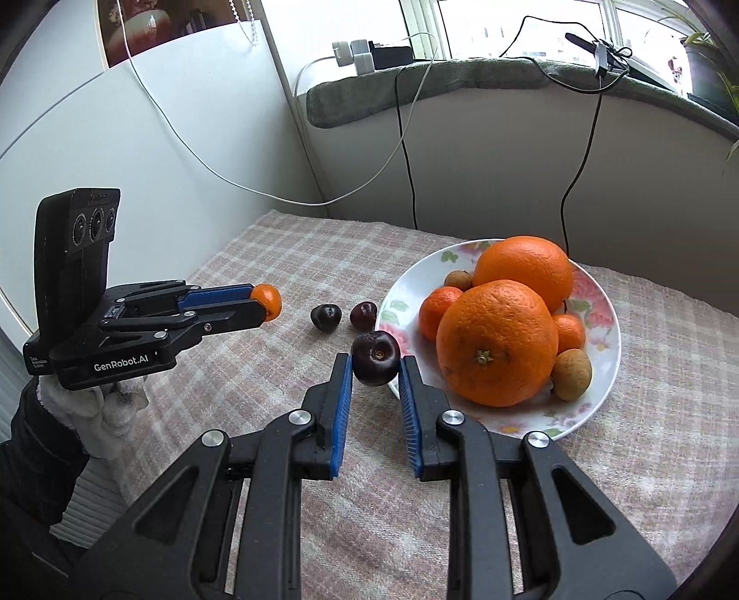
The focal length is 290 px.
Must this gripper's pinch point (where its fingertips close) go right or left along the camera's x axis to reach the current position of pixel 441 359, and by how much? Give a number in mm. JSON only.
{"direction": "right", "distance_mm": 39}

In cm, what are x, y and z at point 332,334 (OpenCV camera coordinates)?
(-3.5, 3.8, 24.8)

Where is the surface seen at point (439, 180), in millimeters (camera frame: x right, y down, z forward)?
(102, -167, 396)

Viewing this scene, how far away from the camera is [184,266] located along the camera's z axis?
15.62 inches

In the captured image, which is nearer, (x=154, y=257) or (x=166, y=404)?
(x=166, y=404)

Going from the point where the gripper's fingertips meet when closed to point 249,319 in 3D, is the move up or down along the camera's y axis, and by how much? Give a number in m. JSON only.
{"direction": "up", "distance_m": 0.019}

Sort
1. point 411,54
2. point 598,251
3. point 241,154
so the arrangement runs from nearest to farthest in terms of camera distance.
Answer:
1. point 598,251
2. point 411,54
3. point 241,154

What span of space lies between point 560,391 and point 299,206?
56.5cm

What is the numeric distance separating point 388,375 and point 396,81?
15.05 inches

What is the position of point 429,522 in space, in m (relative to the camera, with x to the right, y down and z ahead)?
(0.033, 0.132, 0.120)

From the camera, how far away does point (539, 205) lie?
1.075 ft

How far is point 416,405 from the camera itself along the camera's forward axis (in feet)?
0.28

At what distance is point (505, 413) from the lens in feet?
0.47

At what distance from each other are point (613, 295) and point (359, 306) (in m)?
0.24

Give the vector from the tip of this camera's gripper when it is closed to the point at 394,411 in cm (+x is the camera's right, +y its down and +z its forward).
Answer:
(1.4, 4.6, 5.4)

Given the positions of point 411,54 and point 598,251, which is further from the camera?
point 411,54

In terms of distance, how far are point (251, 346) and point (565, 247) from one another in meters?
0.42

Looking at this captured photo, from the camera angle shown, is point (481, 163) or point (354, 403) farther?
point (481, 163)

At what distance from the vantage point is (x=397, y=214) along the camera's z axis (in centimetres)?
49.2

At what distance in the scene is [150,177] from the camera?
306mm

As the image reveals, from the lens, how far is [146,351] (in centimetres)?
10.5

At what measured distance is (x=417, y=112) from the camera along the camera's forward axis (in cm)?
34.2

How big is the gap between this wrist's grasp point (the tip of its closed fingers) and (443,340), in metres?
0.05

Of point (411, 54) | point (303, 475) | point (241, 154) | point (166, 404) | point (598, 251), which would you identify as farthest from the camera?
point (241, 154)

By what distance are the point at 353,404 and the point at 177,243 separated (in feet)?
1.26

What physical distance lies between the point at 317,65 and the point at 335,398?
63.9 cm

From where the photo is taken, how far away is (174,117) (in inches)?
11.82
